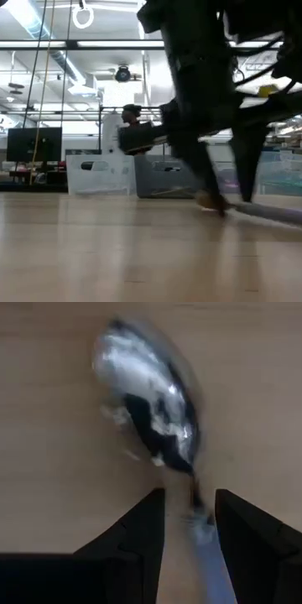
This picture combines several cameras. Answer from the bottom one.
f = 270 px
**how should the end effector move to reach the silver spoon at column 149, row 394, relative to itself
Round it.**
2 centimeters to the left, 4 centimeters up and 1 centimeter back from the fingertips.

